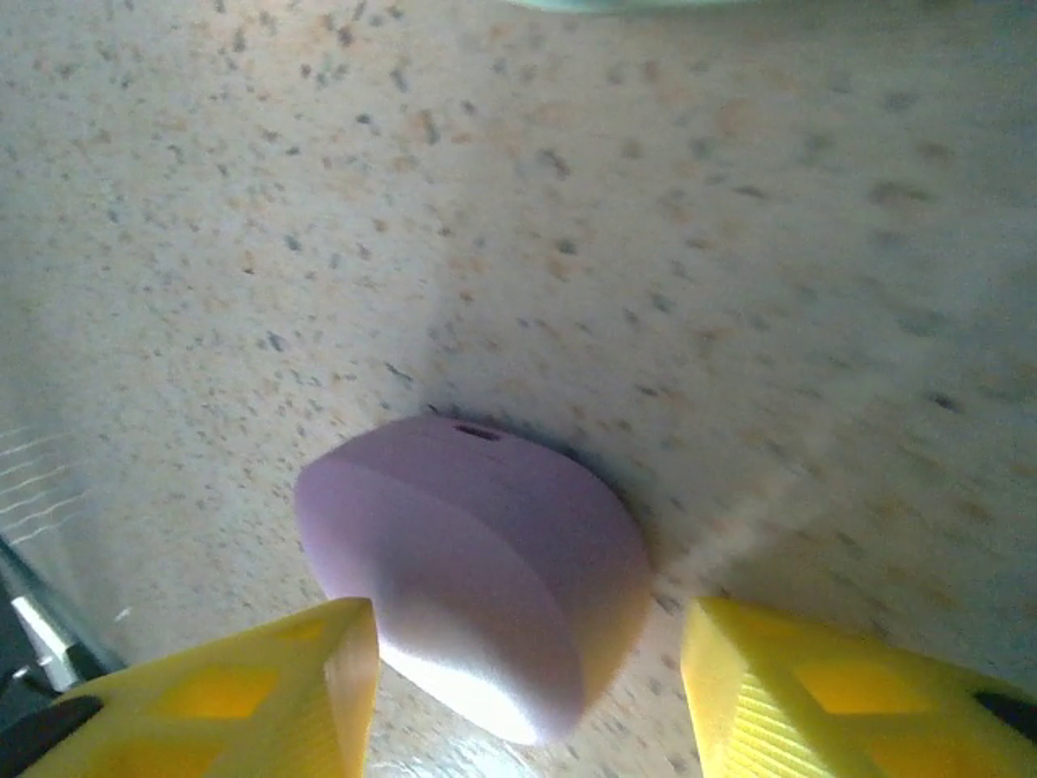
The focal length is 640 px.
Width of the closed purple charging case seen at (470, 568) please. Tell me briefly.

Approximately 0.051 metres.

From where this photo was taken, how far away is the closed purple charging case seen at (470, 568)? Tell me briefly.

The closed purple charging case seen at (470, 568) sits about 0.081 metres away.

